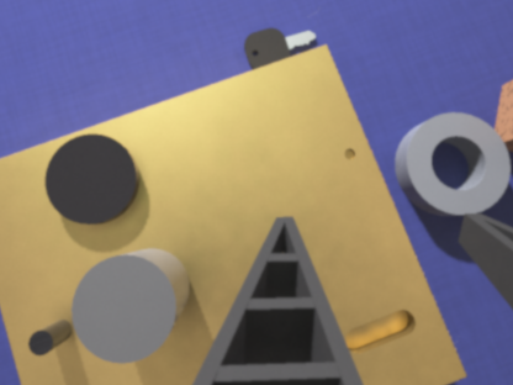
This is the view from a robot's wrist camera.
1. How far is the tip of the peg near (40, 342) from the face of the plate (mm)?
24 millimetres
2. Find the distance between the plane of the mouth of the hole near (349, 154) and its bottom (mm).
3 millimetres
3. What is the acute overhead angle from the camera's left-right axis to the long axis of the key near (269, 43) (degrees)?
18 degrees
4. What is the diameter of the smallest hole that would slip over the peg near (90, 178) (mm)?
44 millimetres
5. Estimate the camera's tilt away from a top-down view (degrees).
6 degrees
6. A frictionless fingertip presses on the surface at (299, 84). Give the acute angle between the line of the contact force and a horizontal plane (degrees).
90 degrees
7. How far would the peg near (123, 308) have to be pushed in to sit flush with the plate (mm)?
57 millimetres
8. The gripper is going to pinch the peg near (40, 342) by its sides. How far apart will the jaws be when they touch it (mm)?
10 millimetres
